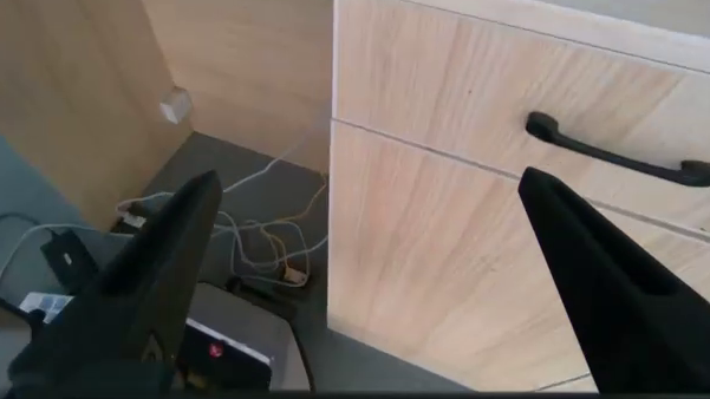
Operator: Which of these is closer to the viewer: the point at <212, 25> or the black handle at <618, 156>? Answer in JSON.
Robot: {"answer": "black handle at <618, 156>"}
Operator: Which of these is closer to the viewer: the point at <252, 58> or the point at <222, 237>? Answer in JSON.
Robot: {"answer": "point at <252, 58>"}
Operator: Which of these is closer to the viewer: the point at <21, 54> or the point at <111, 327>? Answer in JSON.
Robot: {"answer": "point at <111, 327>"}
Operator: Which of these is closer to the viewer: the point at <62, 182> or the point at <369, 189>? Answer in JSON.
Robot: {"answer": "point at <369, 189>"}
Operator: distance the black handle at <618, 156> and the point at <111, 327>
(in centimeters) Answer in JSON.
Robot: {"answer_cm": 31.1}
